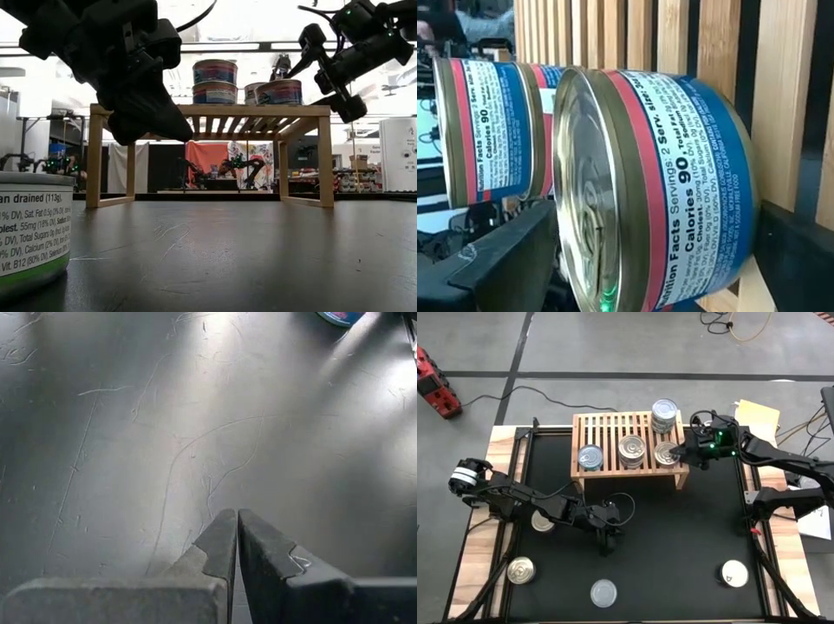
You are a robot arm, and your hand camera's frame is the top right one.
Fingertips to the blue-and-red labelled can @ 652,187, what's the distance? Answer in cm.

2.4

